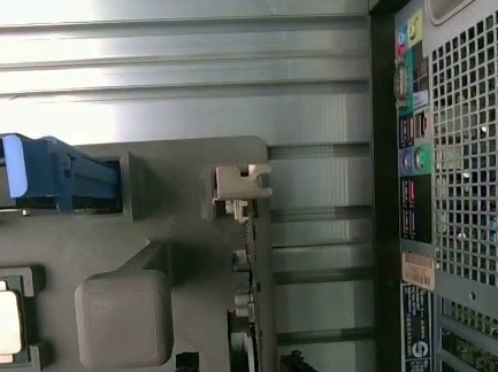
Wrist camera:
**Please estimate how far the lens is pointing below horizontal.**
Roughly 84 deg

